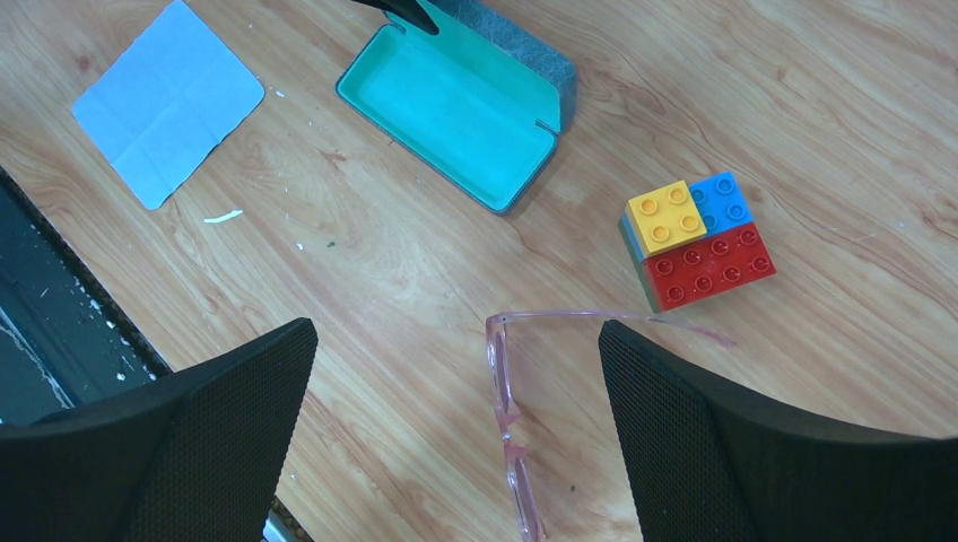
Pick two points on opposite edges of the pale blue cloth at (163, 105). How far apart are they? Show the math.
Real size ≈ 13.7 cm
Edge pixels: (109, 162), (223, 44)
Size in pixels = √((223 − 109)² + (162 − 44)²) = 164 px
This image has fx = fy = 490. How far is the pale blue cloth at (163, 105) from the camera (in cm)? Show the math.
Depth = focal length × real size / size in pixels = 490 × 13.7 / 164 = 40.9 cm
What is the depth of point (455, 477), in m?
0.319
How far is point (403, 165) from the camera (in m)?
0.356
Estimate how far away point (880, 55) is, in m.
0.308
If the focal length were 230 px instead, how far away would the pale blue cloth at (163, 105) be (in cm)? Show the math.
Depth = focal length × real size / size in pixels = 230 × 13.7 / 164 = 19.2 cm
